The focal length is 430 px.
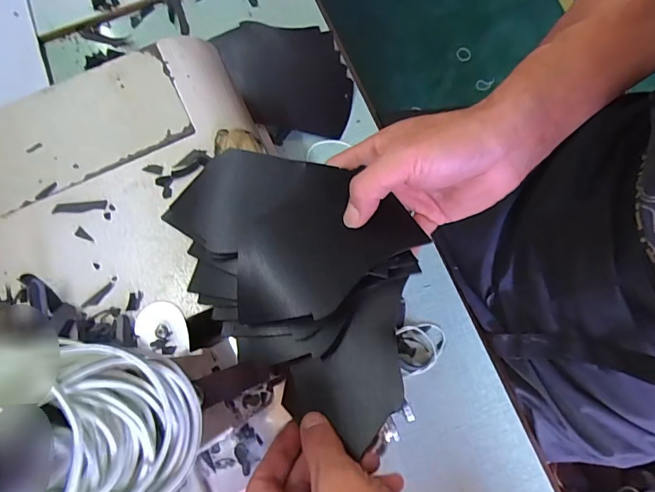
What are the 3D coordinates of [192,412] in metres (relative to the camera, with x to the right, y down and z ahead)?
(-0.045, 0.056, 0.142)

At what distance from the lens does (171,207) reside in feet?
1.052

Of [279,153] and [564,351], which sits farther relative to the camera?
[279,153]

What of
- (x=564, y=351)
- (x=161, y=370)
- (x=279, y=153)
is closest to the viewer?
(x=161, y=370)

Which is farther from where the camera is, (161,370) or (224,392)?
(224,392)

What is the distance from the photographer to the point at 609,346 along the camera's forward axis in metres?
0.358

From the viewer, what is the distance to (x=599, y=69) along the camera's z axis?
0.276 m

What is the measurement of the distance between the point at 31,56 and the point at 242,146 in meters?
0.378

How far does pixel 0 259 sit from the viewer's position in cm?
32.0

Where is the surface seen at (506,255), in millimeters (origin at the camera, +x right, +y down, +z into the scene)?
(184, 10, 440)

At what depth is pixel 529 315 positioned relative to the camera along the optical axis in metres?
0.427

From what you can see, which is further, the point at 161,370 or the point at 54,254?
the point at 54,254

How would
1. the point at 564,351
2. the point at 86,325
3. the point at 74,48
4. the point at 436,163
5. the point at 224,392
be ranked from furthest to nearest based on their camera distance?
the point at 74,48, the point at 564,351, the point at 86,325, the point at 436,163, the point at 224,392

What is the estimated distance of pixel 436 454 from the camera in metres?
0.409

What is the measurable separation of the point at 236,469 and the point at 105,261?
174mm

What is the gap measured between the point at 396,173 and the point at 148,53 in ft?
0.795

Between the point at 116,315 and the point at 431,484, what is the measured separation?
0.321 m

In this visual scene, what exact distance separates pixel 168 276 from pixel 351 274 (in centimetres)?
13.3

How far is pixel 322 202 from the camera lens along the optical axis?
0.291 m

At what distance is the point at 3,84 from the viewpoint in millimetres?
519

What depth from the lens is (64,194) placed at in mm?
328

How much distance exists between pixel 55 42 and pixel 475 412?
0.669 meters

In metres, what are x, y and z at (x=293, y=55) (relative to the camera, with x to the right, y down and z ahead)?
(-0.040, -0.221, 0.495)
